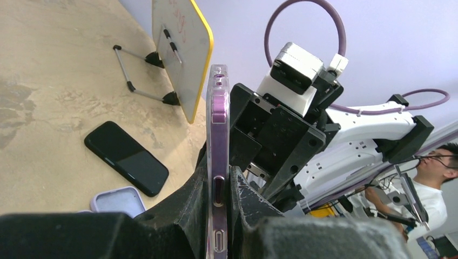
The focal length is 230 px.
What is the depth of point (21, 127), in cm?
30.9
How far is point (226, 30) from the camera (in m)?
0.744
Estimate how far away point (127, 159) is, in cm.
39.8
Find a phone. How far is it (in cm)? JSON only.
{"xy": [217, 135], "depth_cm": 10.7}
